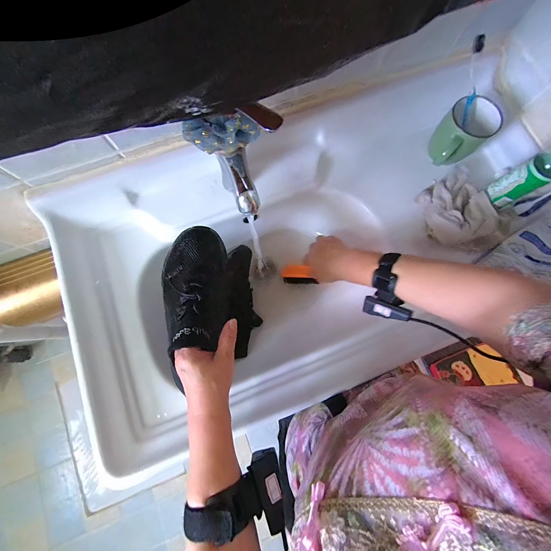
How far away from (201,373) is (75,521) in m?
1.48

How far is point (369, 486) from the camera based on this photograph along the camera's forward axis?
181 mm

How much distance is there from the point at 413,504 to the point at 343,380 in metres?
0.25

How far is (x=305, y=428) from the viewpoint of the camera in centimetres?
37.7

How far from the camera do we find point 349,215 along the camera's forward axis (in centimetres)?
52.0

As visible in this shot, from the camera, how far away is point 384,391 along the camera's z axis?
0.30 meters

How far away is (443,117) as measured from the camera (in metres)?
0.46

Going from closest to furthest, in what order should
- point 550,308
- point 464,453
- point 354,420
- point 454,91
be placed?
1. point 464,453
2. point 550,308
3. point 354,420
4. point 454,91

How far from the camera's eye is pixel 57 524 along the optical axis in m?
1.09

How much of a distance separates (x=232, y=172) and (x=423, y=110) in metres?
0.41

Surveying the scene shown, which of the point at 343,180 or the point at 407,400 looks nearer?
the point at 407,400

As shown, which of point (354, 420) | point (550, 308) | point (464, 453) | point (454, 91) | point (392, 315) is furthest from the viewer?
point (454, 91)

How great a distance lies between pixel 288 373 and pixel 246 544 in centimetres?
21.6

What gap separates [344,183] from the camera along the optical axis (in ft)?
1.65

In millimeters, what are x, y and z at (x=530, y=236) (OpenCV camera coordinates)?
(453, -69, 438)

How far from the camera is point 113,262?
445 mm

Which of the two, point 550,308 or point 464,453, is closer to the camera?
point 464,453

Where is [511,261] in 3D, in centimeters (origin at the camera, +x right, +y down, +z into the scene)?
(39.2, -2.3, 40.9)

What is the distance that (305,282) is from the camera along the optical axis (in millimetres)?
546

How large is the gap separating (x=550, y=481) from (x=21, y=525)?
1823mm

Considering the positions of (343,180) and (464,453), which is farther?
(343,180)

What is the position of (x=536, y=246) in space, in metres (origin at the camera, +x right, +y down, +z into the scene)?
(0.455, -0.051, 0.430)

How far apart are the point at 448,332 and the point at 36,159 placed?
634 millimetres
